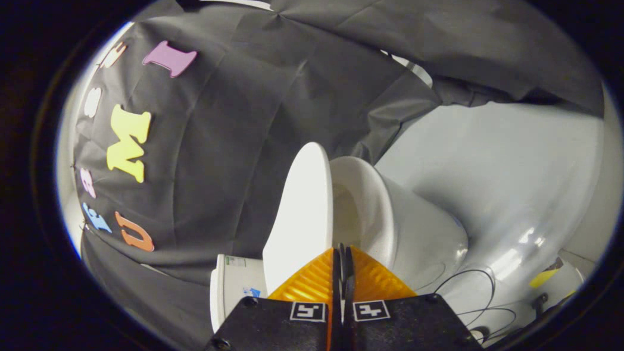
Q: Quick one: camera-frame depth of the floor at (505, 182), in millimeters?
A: about 336 millimeters
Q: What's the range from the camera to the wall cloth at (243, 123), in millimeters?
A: about 828 millimeters
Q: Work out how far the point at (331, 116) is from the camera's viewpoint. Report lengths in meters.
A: about 0.932 meters
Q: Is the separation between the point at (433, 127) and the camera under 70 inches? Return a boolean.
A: true
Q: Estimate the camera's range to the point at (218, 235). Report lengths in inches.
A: about 39.5 inches
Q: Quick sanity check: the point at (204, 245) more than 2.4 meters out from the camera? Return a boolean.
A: false
